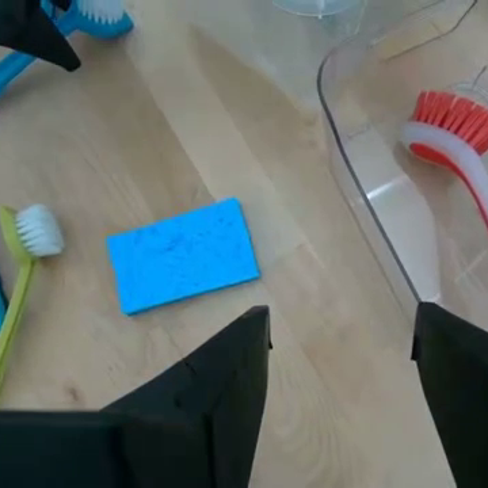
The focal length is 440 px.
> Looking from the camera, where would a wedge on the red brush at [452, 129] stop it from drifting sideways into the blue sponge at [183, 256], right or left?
left
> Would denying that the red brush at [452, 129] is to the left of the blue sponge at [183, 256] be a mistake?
no
